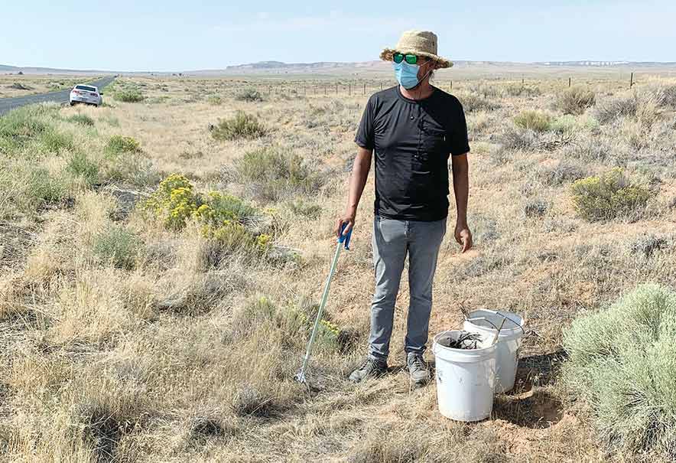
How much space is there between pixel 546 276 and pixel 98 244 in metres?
4.36

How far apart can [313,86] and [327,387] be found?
77752 millimetres

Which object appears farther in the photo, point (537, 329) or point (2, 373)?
point (537, 329)

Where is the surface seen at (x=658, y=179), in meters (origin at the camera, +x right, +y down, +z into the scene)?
(4.60, -0.75, 7.91)

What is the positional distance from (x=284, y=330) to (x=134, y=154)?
9.28m

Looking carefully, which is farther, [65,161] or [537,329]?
[65,161]

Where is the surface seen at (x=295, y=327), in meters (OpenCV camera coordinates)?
(-0.34, 0.76, 4.38)

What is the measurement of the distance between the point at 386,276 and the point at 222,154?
38.3 ft

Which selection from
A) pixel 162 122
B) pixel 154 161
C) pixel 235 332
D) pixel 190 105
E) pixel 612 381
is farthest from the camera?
pixel 190 105

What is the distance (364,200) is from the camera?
30.1ft

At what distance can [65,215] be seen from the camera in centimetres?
683

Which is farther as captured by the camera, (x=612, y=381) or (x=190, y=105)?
(x=190, y=105)

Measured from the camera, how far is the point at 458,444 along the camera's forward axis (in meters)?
2.99

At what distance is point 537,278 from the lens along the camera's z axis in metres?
5.23

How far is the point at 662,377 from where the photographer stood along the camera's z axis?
277cm

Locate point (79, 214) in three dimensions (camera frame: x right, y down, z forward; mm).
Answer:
(-3199, -208, 6840)

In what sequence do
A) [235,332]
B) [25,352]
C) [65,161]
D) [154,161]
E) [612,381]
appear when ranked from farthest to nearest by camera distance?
[154,161]
[65,161]
[235,332]
[25,352]
[612,381]

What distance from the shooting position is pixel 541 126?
13188 millimetres

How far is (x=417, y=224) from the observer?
343cm

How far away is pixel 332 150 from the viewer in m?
14.1

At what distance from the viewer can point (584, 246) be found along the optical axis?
18.7 feet

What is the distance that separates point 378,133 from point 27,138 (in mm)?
11468

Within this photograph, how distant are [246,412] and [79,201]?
5258mm
